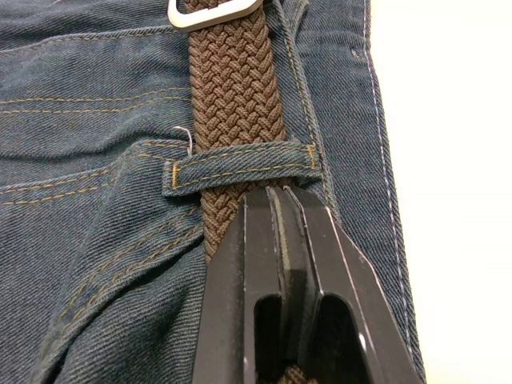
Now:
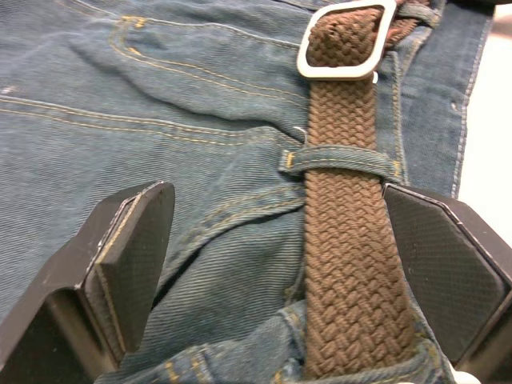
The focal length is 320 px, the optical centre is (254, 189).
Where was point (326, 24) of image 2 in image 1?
out of view
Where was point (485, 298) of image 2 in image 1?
on the gripper
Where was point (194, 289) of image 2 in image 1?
out of view
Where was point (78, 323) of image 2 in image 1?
out of view
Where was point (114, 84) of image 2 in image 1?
out of view
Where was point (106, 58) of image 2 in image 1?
out of view
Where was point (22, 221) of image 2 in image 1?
out of view
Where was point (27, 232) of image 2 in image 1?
out of view
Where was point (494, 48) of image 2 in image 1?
out of view
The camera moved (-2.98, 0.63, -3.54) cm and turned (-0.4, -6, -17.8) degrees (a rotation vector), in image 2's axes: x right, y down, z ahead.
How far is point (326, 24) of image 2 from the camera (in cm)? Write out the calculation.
Match in image 1: out of view, so can't triangulate
Depth ~ 16.0 cm
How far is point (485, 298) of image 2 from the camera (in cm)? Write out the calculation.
Match in image 1: it moves with the camera, so can't triangulate
Depth ~ 6.2 cm
